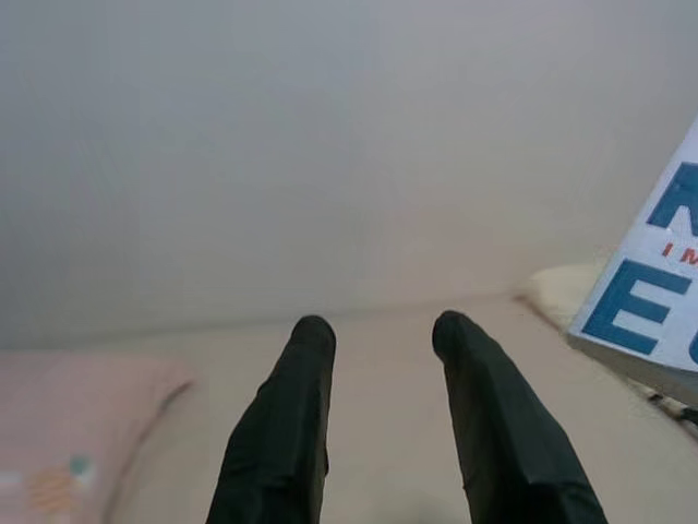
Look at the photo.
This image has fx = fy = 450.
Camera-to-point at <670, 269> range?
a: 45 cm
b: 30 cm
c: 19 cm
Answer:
c
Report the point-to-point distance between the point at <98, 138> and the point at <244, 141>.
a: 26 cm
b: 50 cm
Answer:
a
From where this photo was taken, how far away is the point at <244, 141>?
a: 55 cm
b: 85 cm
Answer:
b
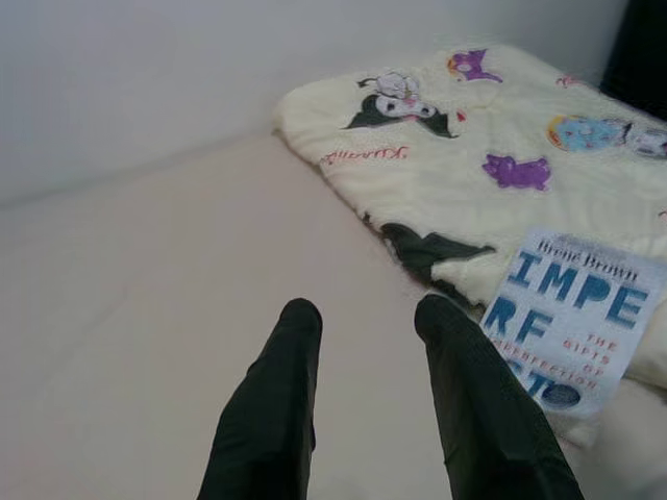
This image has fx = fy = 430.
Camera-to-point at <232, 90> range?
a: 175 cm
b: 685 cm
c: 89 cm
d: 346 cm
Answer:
c
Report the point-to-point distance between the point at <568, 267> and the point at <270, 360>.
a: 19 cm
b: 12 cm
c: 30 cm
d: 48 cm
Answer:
d
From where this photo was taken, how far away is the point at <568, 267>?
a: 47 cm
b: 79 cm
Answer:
a
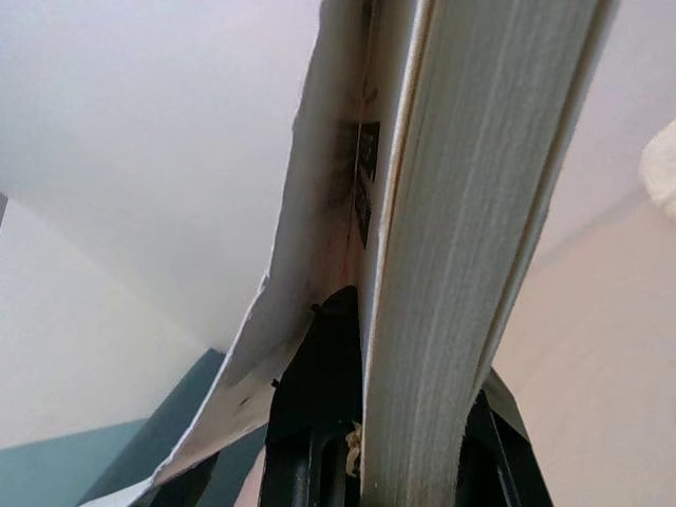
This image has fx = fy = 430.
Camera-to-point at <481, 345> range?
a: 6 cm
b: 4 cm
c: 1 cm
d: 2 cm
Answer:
a
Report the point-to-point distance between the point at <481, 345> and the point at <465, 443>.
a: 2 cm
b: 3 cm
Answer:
a
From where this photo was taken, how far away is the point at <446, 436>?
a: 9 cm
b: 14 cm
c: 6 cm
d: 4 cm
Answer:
c
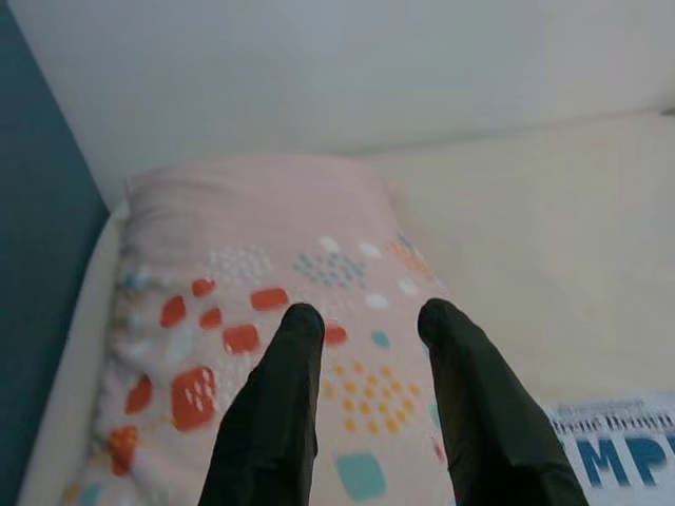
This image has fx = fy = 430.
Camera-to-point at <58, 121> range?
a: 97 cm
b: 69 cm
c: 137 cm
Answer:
b
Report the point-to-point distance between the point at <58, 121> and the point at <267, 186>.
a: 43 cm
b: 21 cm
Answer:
a
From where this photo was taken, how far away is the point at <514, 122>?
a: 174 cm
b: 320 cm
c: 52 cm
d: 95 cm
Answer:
d
